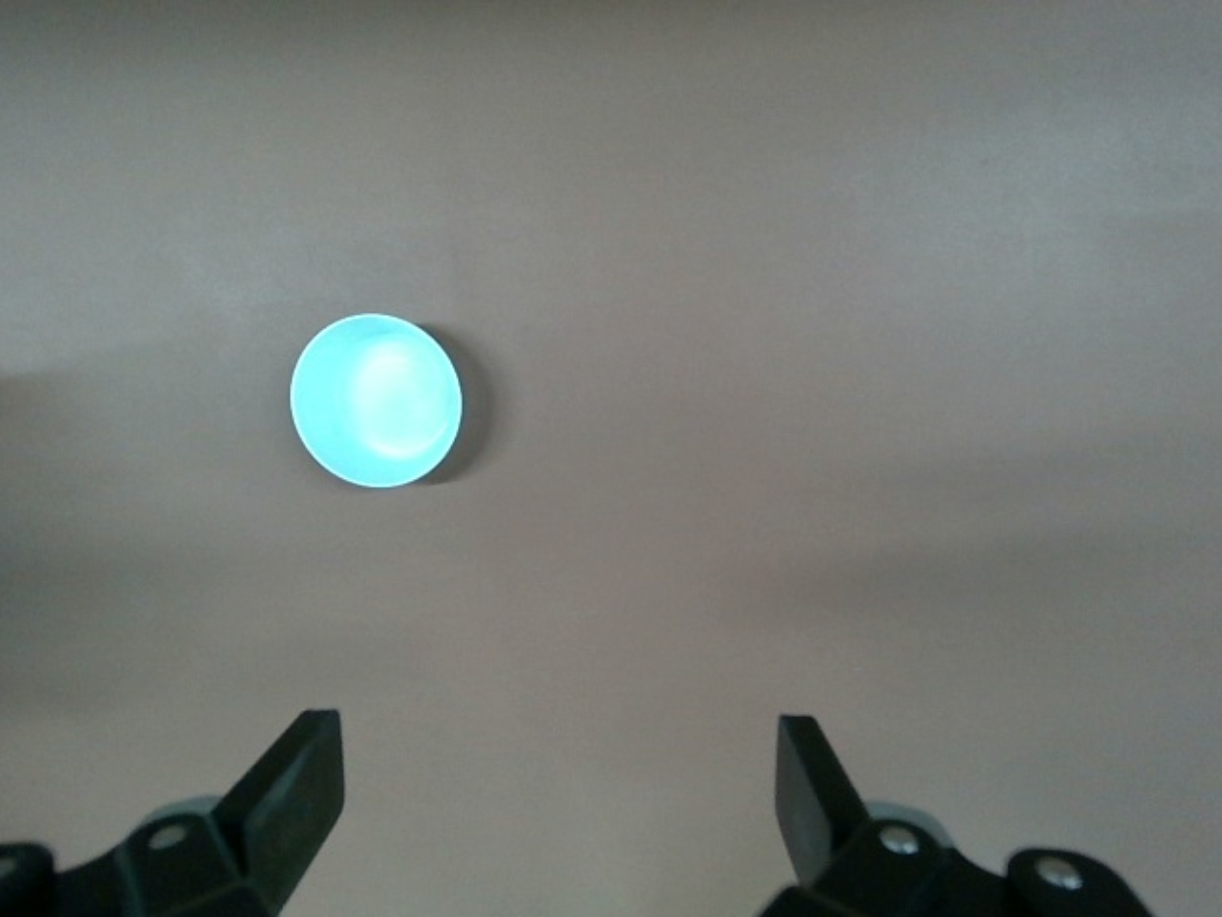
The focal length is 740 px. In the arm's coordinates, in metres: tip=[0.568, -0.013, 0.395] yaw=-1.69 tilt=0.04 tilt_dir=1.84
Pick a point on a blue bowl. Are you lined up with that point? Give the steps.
Blue bowl: at (375, 396)
Spot straight below the gripper: (614, 472)
Gap right in the image: about -0.176 m
Gap up in the image: about 0.059 m
Image right, in the arm's axes = (cos(yaw), sin(yaw)) = (cos(-1.69), sin(-1.69)) = (-0.119, -0.993)
Image up, in the arm's axes = (-sin(yaw), cos(yaw)) = (0.993, -0.119)
Move = gap right * image right + gap up * image up = -0.176 * (-0.119, -0.993) + 0.059 * (0.993, -0.119) = (0.080, 0.168) m
New position = tip + move = (0.568, -0.013) + (0.080, 0.168) = (0.648, 0.155) m
Length of the move = sqrt(0.080^2 + 0.168^2) = 0.186 m
Lined up (within 0.02 m)? 0.186 >= 0.02, so no
